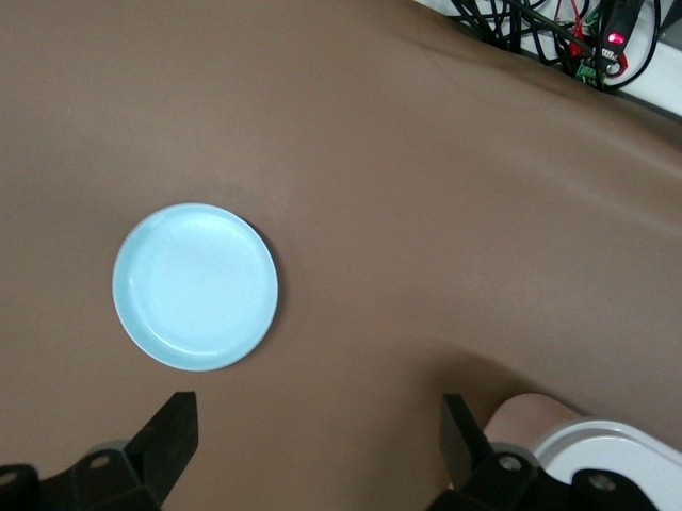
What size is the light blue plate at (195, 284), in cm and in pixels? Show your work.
True size ≈ 18.6 cm
Edges: (195, 203), (195, 369)
Apparent size = 369 - 203 = 166 px
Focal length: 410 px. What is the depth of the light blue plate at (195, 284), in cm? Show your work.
Distance from the camera = focal length * true size / apparent size = 410 * 18.6 / 166 = 45.9 cm
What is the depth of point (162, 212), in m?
0.455
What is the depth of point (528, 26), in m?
0.448
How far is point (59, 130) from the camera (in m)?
0.468
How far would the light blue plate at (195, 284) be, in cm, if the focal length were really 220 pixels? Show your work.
Distance from the camera = focal length * true size / apparent size = 220 * 18.6 / 166 = 24.7 cm
